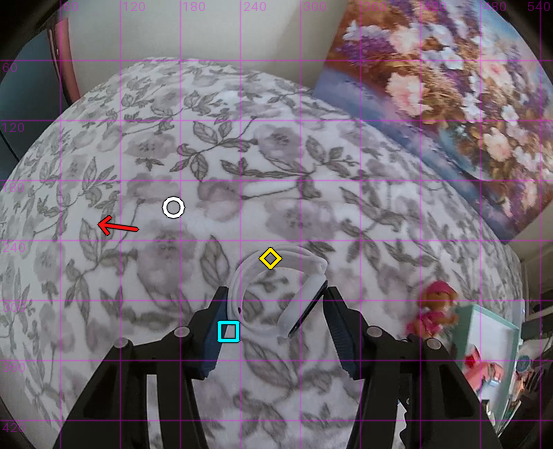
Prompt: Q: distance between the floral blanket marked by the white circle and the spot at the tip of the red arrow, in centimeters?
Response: 8.9

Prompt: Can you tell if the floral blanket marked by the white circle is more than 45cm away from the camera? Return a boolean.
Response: false

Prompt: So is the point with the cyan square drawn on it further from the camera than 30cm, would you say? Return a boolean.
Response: false

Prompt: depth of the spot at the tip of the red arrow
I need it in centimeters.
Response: 16.8

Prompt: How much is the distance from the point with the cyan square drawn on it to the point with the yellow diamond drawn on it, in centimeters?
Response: 7.8

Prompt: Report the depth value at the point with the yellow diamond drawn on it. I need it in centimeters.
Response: 13.0

